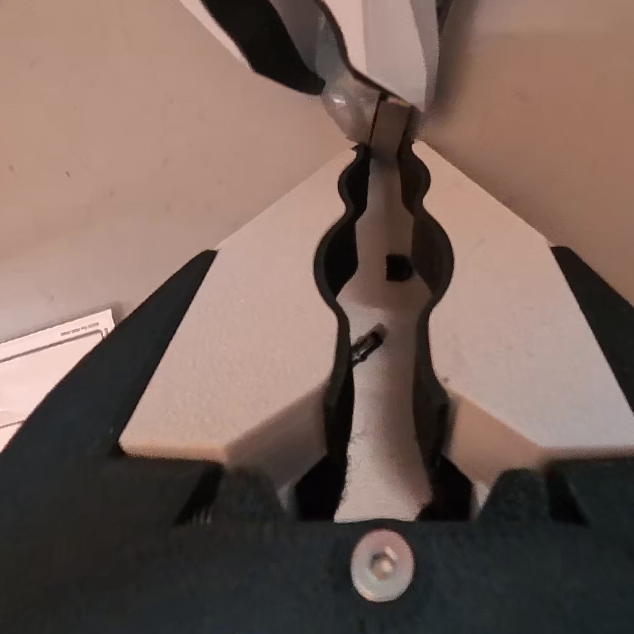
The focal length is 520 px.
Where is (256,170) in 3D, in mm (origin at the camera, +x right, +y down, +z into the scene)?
(-18, -48, 163)

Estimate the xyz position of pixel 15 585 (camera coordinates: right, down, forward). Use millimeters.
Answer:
(-28, 24, 63)

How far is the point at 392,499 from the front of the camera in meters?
0.183

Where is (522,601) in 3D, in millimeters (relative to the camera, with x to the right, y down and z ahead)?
(19, 24, 51)

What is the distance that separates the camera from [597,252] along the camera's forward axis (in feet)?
0.448

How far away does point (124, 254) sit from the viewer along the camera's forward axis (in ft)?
0.620

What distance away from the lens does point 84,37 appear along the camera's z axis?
0.554 feet

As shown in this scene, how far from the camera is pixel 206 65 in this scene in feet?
0.517

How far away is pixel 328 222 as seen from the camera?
0.100 m

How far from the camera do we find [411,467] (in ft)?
0.580

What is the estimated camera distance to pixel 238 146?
0.534 feet

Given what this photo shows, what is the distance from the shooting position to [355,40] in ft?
0.308
